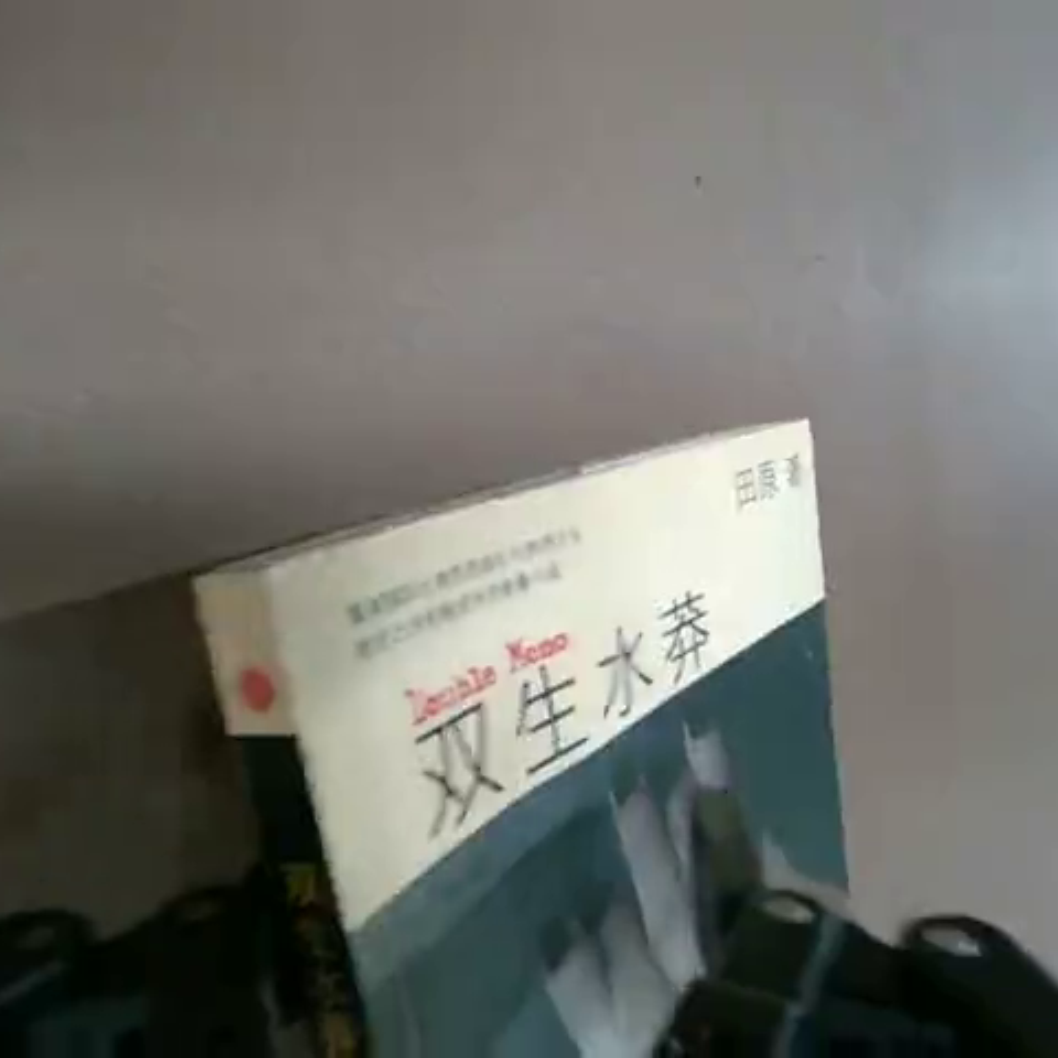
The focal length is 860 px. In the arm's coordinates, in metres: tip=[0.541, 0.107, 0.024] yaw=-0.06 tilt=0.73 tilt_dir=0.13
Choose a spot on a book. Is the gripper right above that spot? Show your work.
Book: at (503, 704)
Spot straight below the gripper: (527, 818)
Gap right in the image ≈ -0.010 m
Gap up in the image ≈ 0.023 m
Image right, in the arm's axes = (cos(yaw), sin(yaw)) = (cos(-0.06), sin(-0.06)) = (0.998, -0.060)
Image up, in the arm's axes = (-sin(yaw), cos(yaw)) = (0.060, 0.998)
Move = gap right · image right + gap up · image up = -0.010 · (0.998, -0.060) + 0.023 · (0.060, 0.998) = (-0.009, 0.024) m
New position = tip + move = (0.541, 0.107) + (-0.009, 0.024) = (0.532, 0.131) m
Distance to move = √((-0.009)² + 0.024²) = 0.026 m
Lined up (within 0.02 m)? 0.026 ≥ 0.02, so no
